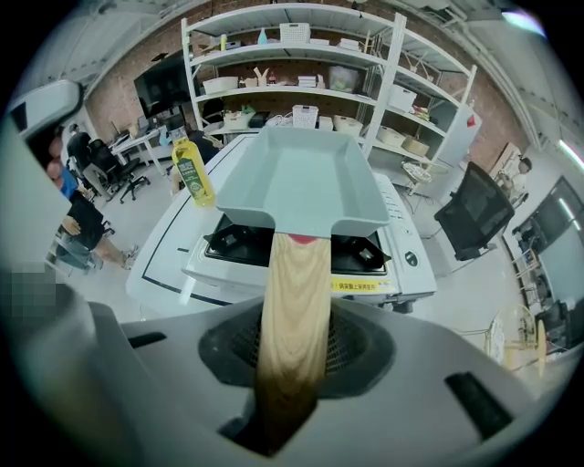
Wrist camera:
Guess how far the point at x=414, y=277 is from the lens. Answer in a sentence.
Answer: It's roughly 13.9 cm from the lens.
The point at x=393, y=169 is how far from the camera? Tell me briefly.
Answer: Roughly 177.1 cm from the viewpoint.
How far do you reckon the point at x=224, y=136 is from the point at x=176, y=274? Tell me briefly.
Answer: roughly 254.4 cm
